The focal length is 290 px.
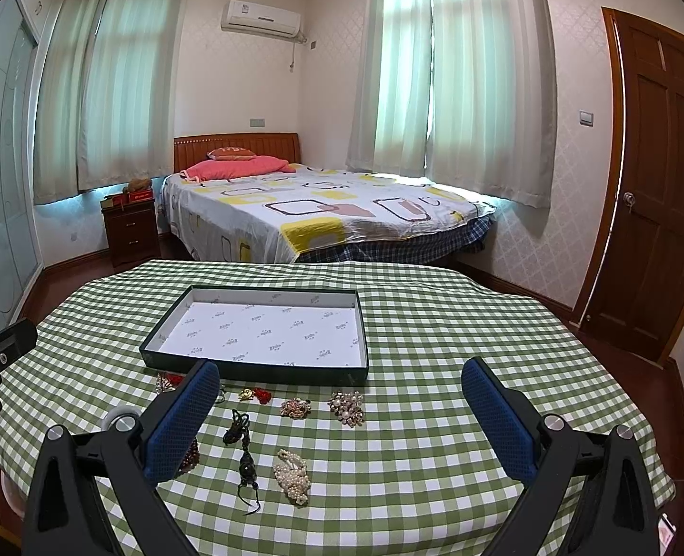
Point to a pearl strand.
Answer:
(292, 477)

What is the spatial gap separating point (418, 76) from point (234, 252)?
67.99 inches

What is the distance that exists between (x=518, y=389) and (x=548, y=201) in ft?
4.996

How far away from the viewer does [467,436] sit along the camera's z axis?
290 mm

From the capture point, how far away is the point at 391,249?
1104 millimetres

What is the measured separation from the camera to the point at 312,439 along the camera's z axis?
0.291 m

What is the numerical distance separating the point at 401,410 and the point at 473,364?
268 mm

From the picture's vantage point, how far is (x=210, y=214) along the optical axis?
1.200 metres

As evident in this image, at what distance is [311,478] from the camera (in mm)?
244

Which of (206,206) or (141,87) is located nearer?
(206,206)

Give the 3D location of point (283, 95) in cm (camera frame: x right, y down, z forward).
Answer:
(-62.9, -196.2, 267.1)

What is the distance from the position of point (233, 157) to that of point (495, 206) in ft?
6.714

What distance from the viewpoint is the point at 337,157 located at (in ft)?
8.492

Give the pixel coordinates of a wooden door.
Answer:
[656,176]

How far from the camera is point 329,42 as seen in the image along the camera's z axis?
2241mm

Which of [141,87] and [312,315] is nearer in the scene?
[312,315]

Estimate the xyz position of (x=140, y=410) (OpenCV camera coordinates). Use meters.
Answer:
(-0.259, 0.170, 0.284)

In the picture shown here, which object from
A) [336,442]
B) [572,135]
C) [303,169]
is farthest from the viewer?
[303,169]

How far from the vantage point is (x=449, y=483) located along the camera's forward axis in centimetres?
23.3
